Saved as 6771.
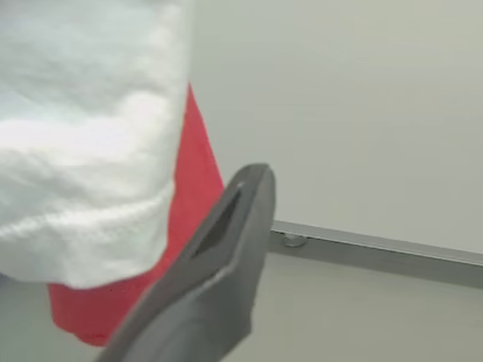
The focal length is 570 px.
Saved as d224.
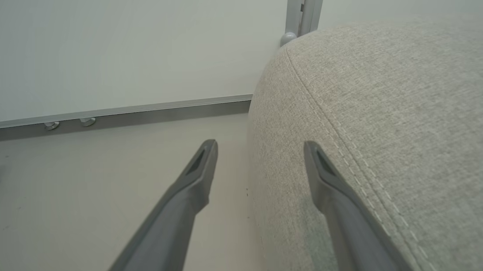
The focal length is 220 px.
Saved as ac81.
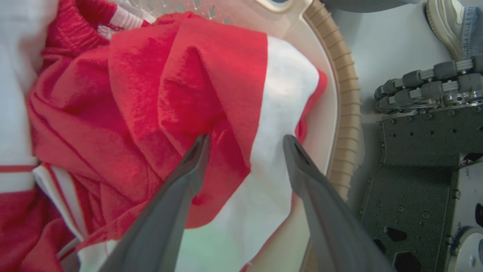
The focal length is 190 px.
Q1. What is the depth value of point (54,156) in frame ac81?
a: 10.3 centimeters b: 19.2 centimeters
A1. a

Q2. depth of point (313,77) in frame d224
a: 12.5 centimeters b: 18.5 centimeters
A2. b

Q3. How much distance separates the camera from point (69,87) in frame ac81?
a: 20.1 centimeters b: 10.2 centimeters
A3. b

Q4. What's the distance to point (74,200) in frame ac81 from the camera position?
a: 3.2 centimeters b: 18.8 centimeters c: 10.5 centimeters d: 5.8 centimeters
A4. c

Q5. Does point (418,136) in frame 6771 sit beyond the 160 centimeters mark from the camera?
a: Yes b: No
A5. b

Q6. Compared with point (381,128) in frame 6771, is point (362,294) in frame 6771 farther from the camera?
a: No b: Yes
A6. b

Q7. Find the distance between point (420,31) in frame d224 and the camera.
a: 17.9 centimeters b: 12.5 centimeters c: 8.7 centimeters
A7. a

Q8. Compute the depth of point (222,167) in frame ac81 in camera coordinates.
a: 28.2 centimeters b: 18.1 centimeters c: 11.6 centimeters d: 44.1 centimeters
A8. c

